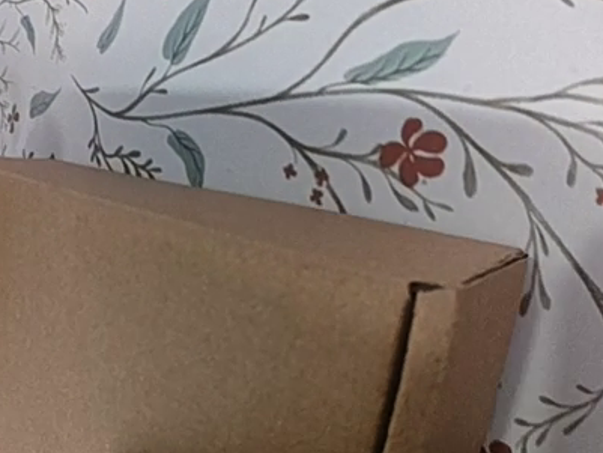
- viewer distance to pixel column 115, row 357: 9.4 centimeters
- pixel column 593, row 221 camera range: 8.9 centimeters
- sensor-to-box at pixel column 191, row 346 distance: 8.0 centimeters
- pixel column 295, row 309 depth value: 6.7 centimeters
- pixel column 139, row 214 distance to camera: 8.8 centimeters
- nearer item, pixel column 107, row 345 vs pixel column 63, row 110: Pixel column 107, row 345
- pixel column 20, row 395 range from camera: 12.2 centimeters
